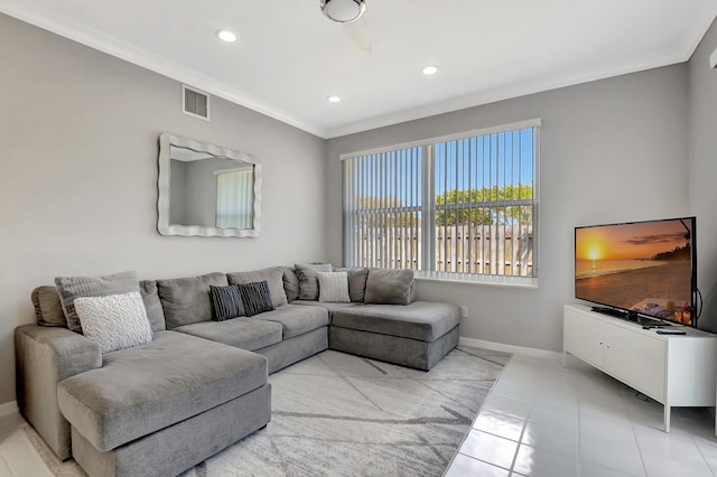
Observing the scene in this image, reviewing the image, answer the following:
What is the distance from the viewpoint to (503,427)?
86.4 inches

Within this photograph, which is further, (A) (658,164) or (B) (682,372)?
(A) (658,164)

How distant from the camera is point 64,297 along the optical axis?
7.26ft

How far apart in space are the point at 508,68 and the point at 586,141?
3.37 ft

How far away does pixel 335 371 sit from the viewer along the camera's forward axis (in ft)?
10.3

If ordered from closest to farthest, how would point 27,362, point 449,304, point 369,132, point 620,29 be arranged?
point 27,362
point 620,29
point 449,304
point 369,132

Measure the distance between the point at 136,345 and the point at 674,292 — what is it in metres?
3.65

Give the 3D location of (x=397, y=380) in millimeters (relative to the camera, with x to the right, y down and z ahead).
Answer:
(334, 1223, 2938)

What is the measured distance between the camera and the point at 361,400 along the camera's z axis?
2559 millimetres

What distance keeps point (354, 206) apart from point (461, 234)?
161cm

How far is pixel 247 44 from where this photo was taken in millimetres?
2768

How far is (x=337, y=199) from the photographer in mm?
5027

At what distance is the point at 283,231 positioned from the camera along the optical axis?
4406mm

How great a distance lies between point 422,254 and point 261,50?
9.10 ft

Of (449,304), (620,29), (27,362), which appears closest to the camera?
(27,362)

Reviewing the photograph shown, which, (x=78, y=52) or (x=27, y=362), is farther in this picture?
(x=78, y=52)

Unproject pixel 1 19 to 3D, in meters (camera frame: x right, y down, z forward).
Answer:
(-2.37, -1.46, 2.26)

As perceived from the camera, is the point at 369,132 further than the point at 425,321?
Yes

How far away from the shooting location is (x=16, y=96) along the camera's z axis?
7.61ft

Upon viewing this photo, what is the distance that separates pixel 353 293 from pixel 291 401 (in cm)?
174

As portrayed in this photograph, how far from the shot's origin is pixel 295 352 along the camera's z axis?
3250 millimetres

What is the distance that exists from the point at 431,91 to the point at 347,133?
4.98 feet

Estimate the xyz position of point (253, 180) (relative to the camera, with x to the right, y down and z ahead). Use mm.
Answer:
(-1217, -670, 3953)
